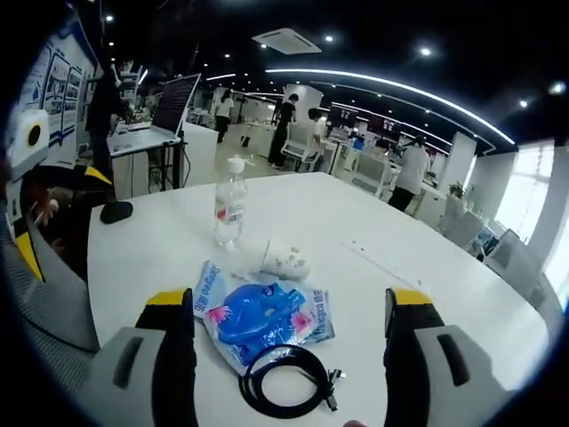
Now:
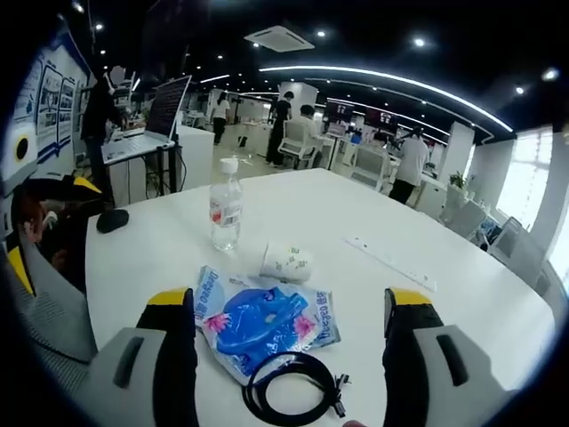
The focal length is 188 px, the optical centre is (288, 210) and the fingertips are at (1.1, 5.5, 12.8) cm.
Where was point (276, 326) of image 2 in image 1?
[274, 320]
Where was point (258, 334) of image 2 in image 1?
[257, 327]
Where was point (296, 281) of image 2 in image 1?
[295, 279]
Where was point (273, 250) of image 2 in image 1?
[274, 249]
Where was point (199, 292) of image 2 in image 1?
[201, 285]
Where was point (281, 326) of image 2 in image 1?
[279, 320]
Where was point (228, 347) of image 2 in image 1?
[228, 337]
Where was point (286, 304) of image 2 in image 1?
[285, 299]
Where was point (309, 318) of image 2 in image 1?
[306, 314]
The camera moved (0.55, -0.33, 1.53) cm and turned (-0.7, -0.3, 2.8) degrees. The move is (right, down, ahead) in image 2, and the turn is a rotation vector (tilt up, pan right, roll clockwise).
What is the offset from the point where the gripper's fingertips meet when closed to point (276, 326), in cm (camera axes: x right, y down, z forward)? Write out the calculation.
In image 1: (274, 320)
Lens distortion: too large to triangulate
Depth by eye ≈ 19.3 cm
Right of the camera ≈ -1.3 cm
Down from the camera ≈ 13.9 cm
From the fingertips = (right, down, depth) − fingertips = (-1.3, 13.9, 19.3) − (1.1, 5.5, 12.8) = (-2.4, 8.4, 6.5) cm
If I closed now, would that point be between the fingertips? no
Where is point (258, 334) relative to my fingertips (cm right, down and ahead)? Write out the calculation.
In image 1: (257, 327)
Lens distortion: too large to triangulate
Depth by eye ≈ 18.2 cm
Right of the camera ≈ -3.5 cm
Down from the camera ≈ 14.5 cm
From the fingertips = (right, down, depth) − fingertips = (-3.5, 14.5, 18.2) − (1.1, 5.5, 12.8) = (-4.6, 9.0, 5.4) cm
If I closed now, would that point be between the fingertips? no
